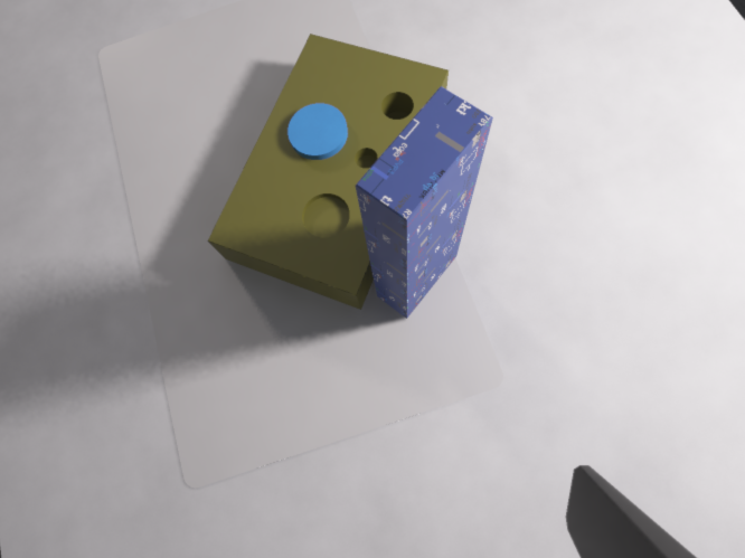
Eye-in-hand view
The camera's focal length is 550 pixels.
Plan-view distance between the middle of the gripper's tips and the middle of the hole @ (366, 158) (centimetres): 22.7
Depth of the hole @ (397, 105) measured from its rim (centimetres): 2.8
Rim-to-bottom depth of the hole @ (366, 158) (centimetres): 1.2
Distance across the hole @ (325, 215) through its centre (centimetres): 3.8
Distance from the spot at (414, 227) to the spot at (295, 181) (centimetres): 19.4
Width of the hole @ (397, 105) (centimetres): 2.7
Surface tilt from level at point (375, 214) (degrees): 90
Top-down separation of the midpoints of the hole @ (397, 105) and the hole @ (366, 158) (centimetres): 5.4
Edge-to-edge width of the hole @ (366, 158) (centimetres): 1.9
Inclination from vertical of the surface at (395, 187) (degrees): 90
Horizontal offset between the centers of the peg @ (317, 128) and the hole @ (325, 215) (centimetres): 7.3
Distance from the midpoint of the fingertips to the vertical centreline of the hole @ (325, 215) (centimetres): 18.1
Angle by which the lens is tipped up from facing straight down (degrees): 17
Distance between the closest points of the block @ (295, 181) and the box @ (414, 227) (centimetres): 0.8
